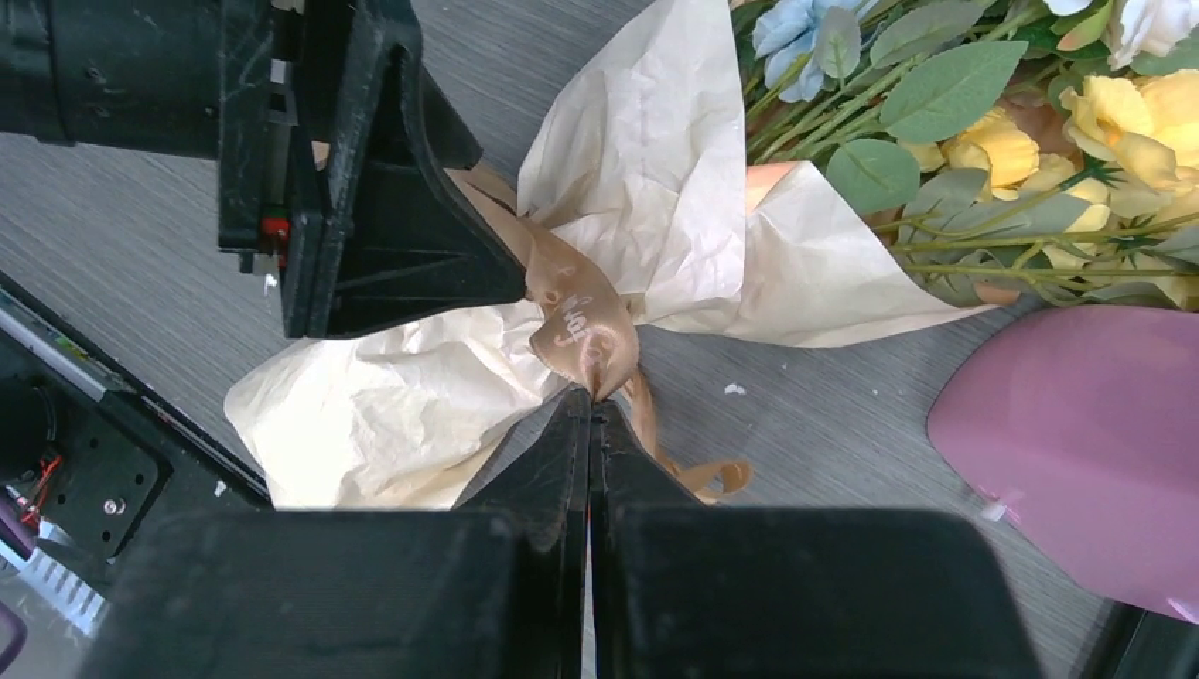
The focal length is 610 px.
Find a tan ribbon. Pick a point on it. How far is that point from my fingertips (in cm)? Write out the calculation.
Where the fingertips would meet: pixel (590, 411), depth ≈ 14.9 cm
Tan ribbon: pixel (584, 340), depth ≈ 15.0 cm
Ahead = object depth - fingertip depth = 15.0 - 14.9 = 0.1 cm
Right of the fingertips ≈ -0.2 cm
Down from the fingertips ≈ -1.7 cm
Straight-line distance = √(ahead² + right² + down²) = √(0.1² + (-0.2)² + (-1.7)²) = 1.7 cm
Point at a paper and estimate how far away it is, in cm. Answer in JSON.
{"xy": [372, 418], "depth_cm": 27.9}
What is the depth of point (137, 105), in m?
0.151
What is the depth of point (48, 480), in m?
0.367
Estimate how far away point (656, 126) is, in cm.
25.4
